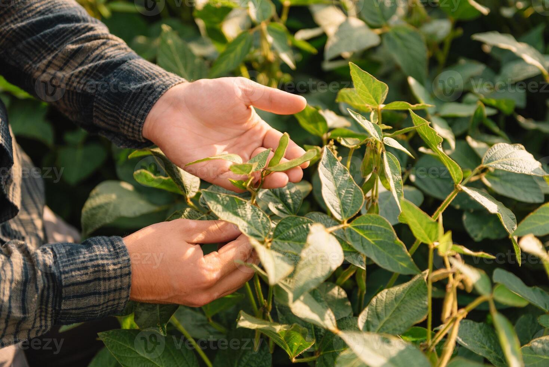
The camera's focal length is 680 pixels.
Between pixel <442, 85> and the green leaf at <279, 333>, how far is it in cm? A rough figure will do. Roughly 55 cm.
How far apart, point to point, are pixel <373, 149> and pixel <217, 275> in cm? A rough figure will do. Around 23 cm.
Which one is closer to the lens, pixel <0, 7> or pixel <373, 149>, in this image? That's pixel <373, 149>.
Tell me the distance from the camera to the green leaf at <279, 333>. Answer in cm. A rough figure will do. The green leaf at <279, 333> sits about 73 cm away.
Give the range difference of pixel <442, 85> relative to pixel <217, 275>. Answer in cm. A rough figure will do. I'd say 31 cm.
